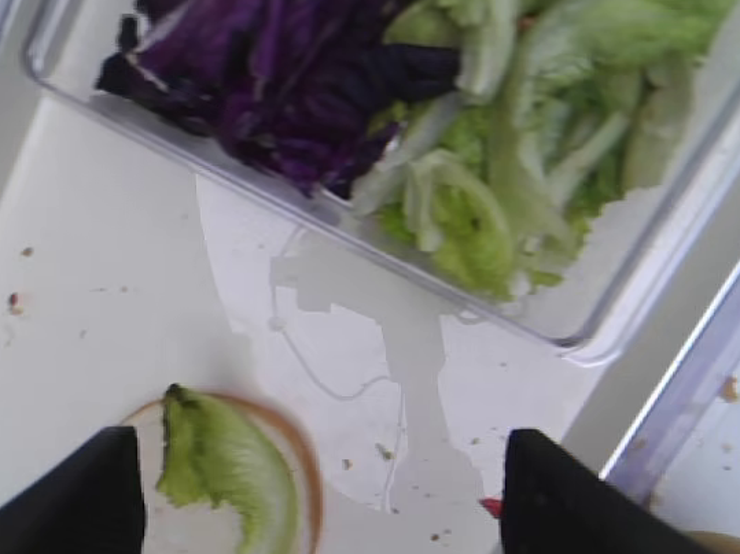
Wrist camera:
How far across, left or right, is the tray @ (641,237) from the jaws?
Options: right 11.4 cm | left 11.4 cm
right 11.4 cm
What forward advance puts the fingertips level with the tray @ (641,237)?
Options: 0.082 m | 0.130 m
0.130 m
